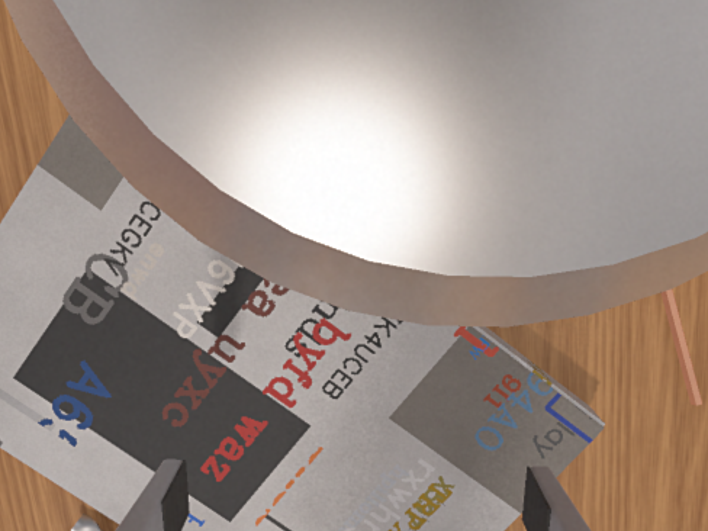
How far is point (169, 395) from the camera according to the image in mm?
161

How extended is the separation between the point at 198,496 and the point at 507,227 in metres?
0.173

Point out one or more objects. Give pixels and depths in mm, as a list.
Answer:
- book [240,393]: 160 mm
- can [434,87]: 23 mm

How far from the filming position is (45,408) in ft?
0.531

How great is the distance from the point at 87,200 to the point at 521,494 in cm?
15.8

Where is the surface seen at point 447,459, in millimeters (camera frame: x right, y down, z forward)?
(29, 60, 165)

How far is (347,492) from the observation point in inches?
6.62

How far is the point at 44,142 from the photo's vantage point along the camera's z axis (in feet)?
0.508

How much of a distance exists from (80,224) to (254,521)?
0.353 feet

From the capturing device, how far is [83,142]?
14.3cm

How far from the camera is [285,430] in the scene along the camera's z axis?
16.3 cm

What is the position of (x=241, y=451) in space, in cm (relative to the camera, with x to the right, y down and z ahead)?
(-3.5, 5.8, 16.5)

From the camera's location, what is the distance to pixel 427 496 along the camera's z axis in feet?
0.552

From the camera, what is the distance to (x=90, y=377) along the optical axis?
159 millimetres
